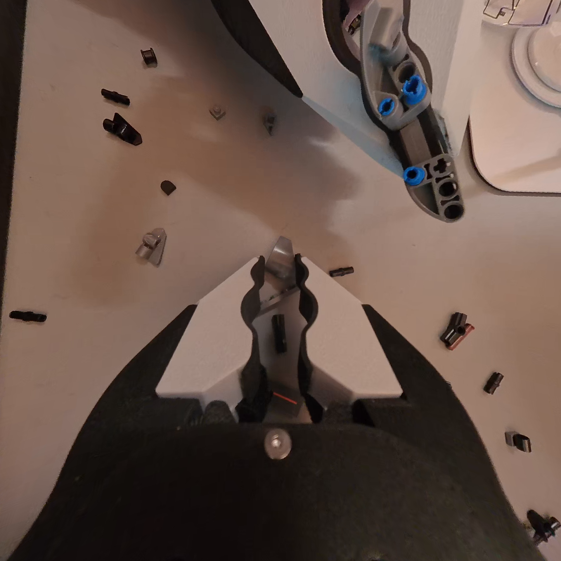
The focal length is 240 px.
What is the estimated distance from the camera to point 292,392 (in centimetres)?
15.4

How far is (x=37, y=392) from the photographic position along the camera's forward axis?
13.8cm

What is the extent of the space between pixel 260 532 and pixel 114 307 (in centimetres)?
15.0

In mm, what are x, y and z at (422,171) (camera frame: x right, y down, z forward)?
(50, -38, 82)

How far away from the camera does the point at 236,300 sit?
0.095 m

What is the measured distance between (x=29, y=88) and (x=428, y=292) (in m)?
0.306

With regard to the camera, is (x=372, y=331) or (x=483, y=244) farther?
(x=483, y=244)

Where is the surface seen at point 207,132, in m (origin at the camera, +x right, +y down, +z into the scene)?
(-0.052, -0.105, 0.167)

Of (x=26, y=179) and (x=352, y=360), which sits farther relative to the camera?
(x=26, y=179)

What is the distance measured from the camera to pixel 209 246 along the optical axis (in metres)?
0.159

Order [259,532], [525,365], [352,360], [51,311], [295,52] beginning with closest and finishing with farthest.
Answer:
[259,532] < [352,360] < [295,52] < [51,311] < [525,365]

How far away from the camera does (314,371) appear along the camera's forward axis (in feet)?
0.229

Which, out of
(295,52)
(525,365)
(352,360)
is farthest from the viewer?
(525,365)

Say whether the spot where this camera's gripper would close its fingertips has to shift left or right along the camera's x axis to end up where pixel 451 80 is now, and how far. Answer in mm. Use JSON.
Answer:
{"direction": "right", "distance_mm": 60}

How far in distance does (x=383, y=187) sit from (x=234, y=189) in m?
0.111

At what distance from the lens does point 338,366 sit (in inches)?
2.76

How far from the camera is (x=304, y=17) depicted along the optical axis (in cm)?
8.9

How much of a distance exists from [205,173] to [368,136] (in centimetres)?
10.9

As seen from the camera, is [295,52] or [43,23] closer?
[295,52]

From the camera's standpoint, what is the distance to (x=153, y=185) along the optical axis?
0.520ft

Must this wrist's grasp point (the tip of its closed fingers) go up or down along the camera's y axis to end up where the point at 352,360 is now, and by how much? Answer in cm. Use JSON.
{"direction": "down", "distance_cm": 3.9}

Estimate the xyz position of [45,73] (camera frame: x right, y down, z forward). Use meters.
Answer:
(-0.157, -0.139, 0.157)

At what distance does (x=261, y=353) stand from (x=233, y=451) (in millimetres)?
108

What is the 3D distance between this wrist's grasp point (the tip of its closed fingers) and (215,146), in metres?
0.093

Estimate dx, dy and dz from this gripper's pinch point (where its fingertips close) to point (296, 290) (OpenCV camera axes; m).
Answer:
(0.010, 0.021, 0.002)

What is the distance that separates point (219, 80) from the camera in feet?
0.563

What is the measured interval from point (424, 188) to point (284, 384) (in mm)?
132
